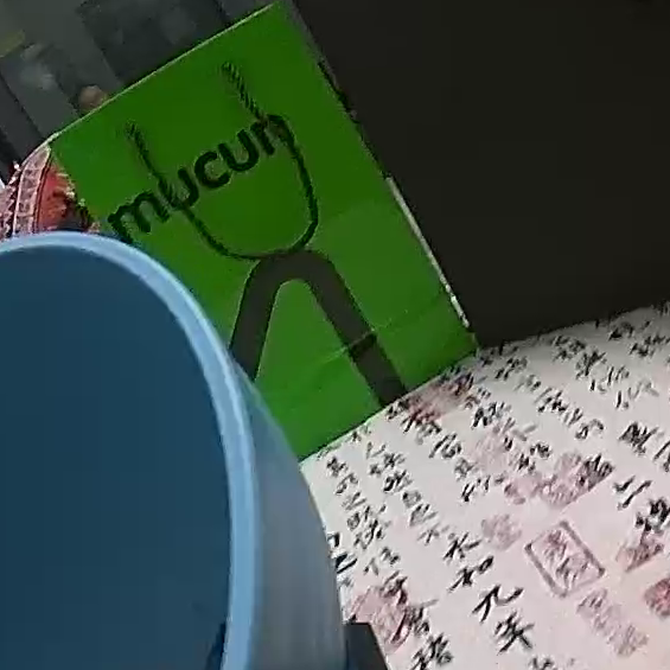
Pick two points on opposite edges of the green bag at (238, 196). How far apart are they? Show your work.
Physical size ≈ 27.5 cm
Opposite edges: (160, 69), (373, 414)
Size in the image = √((373 - 160)² + (414 - 69)²) = 405 px
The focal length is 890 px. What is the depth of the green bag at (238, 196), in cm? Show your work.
Depth = focal length · physical size / size in the image = 890 · 27.5 / 405 = 60.4 cm
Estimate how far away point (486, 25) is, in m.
0.469
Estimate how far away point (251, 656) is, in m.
0.091
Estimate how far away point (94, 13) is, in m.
1.863
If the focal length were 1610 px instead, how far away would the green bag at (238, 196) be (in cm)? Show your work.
Depth = focal length · physical size / size in the image = 1610 · 27.5 / 405 = 109.3 cm
